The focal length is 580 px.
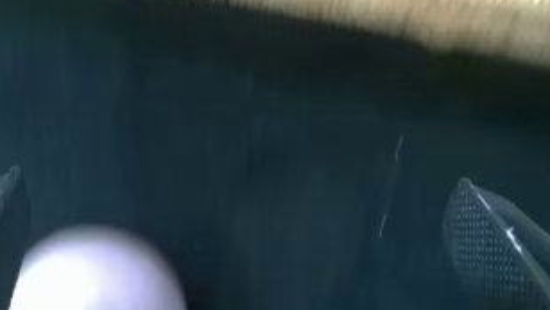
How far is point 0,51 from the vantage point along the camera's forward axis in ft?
0.73

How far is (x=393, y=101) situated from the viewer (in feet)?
0.79

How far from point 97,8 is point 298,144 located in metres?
0.10

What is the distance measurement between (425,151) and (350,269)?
5.5cm

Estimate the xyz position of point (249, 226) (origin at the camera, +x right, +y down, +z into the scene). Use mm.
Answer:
(-10, 29, 234)

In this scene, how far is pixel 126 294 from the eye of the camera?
0.19m

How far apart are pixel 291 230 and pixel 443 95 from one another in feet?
0.26

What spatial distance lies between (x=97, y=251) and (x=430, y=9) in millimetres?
141

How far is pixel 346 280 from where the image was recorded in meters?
0.24

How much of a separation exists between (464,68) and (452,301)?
0.303 feet

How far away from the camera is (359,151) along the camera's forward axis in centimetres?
23.8

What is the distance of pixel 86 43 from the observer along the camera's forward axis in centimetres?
22.7

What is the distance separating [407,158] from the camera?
0.789 ft

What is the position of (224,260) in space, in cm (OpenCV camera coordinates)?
(-2.0, 4.3, 23.3)

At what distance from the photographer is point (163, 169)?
23.0 centimetres

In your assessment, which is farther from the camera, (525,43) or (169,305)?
(525,43)

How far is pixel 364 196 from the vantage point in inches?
9.40

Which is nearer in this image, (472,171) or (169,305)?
(169,305)

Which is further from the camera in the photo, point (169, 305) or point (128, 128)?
point (128, 128)

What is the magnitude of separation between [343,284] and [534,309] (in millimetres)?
143

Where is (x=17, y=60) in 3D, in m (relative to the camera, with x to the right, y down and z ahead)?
(-0.102, -0.038, 0.224)
